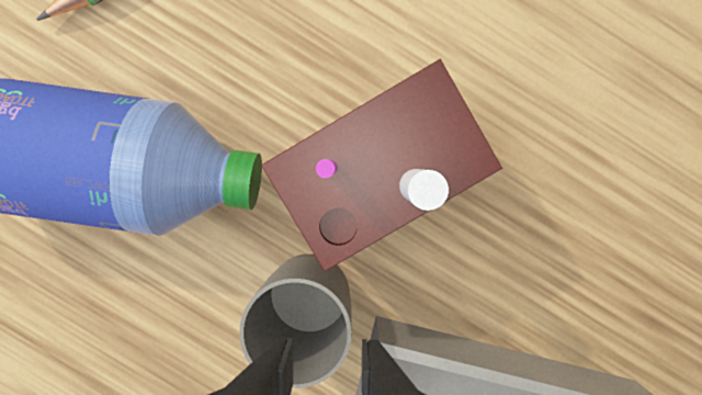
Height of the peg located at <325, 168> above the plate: 3.5 cm
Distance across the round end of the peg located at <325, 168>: 0.7 cm
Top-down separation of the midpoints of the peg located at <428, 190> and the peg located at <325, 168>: 3.9 cm
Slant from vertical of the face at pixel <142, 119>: 48°
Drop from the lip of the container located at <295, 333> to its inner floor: 6.7 cm
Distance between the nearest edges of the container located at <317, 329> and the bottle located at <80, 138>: 3.4 cm
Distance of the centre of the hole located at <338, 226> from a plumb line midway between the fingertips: 3.4 cm
